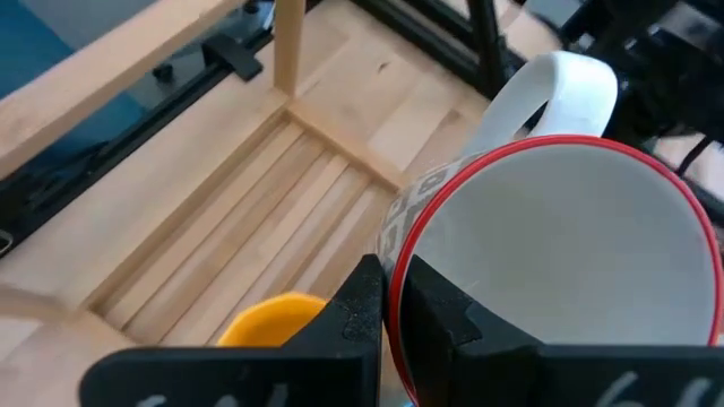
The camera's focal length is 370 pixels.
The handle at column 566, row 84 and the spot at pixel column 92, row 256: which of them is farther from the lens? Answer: the spot at pixel column 92, row 256
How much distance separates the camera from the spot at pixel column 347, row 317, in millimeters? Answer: 68 mm
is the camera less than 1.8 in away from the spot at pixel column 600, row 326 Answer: no
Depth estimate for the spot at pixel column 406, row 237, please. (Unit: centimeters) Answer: 9.2 cm
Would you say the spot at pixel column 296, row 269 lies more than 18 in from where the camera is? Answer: no
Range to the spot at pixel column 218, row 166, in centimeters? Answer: 30.0 cm
